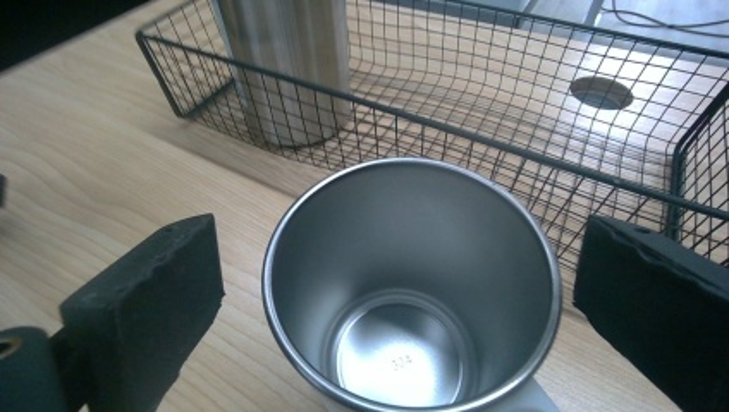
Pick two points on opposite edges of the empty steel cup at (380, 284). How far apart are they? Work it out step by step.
True size ≈ 8.4 cm
Opposite edges: (262, 284), (559, 284)
Size in the image = 559 - 262 = 297 px
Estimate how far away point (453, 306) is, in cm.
17.7
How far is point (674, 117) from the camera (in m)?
0.297
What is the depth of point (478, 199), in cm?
13.5
